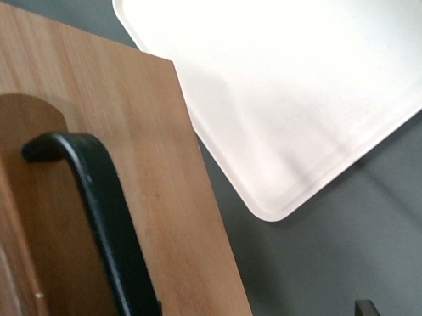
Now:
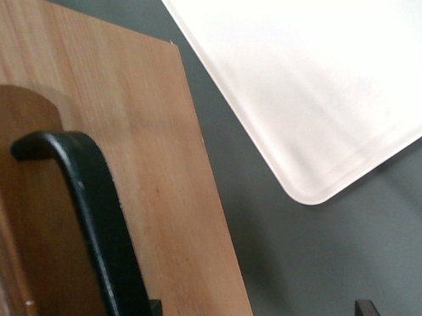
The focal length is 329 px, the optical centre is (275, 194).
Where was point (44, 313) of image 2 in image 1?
moved
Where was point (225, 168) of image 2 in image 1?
hidden
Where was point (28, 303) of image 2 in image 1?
moved
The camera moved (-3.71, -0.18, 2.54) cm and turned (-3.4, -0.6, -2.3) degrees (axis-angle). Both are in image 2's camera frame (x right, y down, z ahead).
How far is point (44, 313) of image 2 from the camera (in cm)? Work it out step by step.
Same point in image 1: it moved, so can't triangulate
Depth by eye ≈ 11.7 cm
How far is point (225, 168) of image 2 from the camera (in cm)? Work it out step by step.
Same point in image 1: hidden, so can't triangulate
Depth by eye ≈ 40.2 cm
